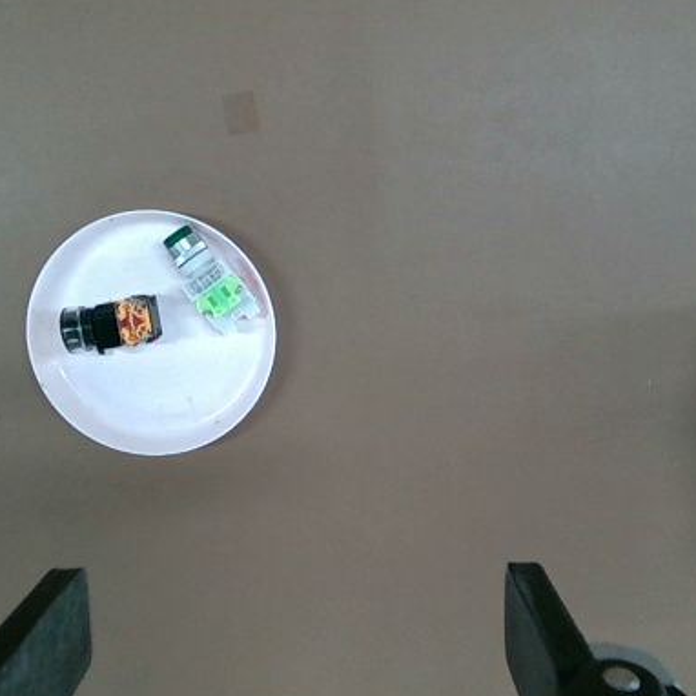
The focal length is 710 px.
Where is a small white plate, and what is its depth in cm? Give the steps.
Position in the image: (168, 396)
Opposite edges: (63, 244), (239, 421)
Span in the image = √((239 - 63)² + (421 - 244)²) = 250 px
Actual span ≈ 18.6 cm
Depth = focal length × actual span / span in the image = 710 × 18.6 / 250 = 52.8 cm
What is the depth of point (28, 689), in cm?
12.1
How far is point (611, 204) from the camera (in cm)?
53.9
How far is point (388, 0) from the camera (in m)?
0.518
